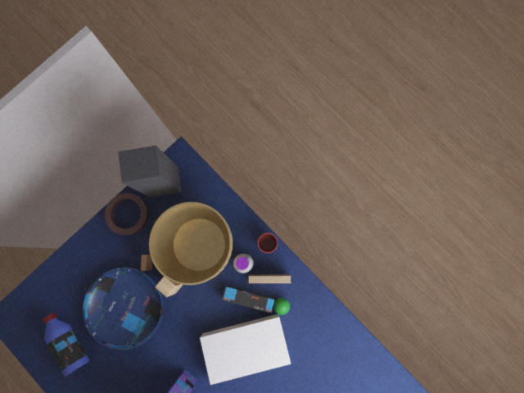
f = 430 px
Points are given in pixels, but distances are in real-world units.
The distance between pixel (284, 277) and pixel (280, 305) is 75 millimetres.
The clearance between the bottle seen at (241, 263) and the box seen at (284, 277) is 10 millimetres.
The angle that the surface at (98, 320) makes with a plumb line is 64°.
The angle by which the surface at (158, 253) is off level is 85°.
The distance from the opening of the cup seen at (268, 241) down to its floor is 60 millimetres.
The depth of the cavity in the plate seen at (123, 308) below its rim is 24 millimetres.
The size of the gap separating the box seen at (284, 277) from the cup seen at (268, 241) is 53 millimetres.
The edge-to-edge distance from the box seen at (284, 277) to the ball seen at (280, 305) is 38 millimetres.
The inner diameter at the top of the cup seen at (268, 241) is 44 millimetres.
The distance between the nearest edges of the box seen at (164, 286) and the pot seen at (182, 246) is 7 millimetres.
